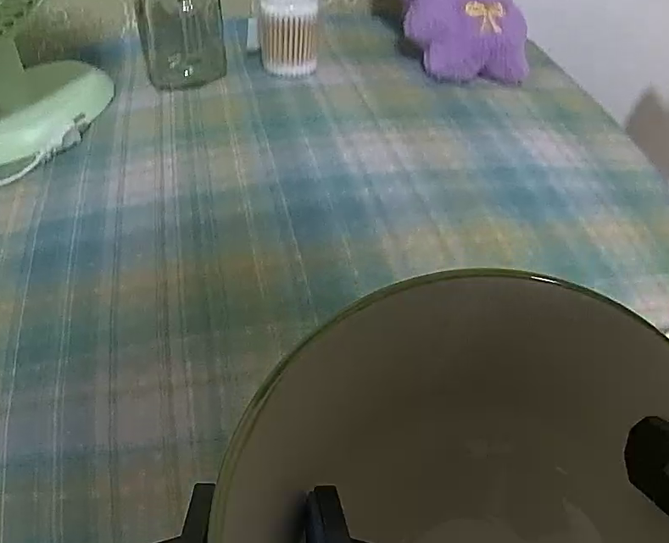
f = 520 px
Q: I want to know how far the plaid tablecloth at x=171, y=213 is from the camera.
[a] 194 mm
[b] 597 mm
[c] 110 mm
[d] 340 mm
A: d
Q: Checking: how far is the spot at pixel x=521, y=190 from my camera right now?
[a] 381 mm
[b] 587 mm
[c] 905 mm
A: a
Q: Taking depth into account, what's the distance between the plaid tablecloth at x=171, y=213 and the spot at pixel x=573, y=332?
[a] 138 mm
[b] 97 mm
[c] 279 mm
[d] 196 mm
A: c
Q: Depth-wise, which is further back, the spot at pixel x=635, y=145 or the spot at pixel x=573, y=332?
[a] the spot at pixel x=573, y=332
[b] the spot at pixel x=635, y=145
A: b
